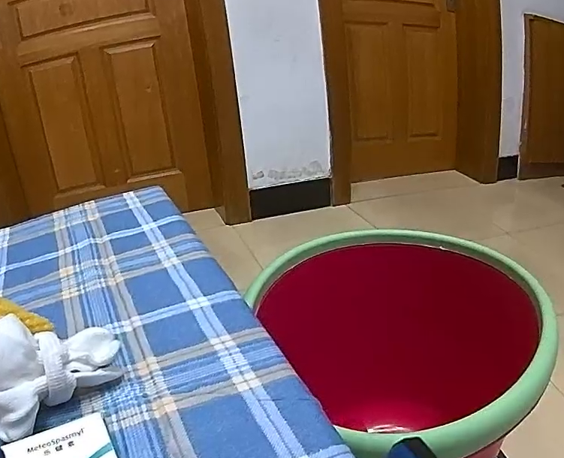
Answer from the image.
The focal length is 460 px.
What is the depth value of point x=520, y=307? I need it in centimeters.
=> 33.7 centimeters.
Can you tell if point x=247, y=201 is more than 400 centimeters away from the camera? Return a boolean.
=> False
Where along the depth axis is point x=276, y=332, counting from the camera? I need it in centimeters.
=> 40.2 centimeters.
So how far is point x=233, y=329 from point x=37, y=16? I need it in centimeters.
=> 170.5 centimeters.
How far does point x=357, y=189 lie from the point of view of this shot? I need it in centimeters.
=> 209.6 centimeters.
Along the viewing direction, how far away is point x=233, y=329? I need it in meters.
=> 0.281 meters.
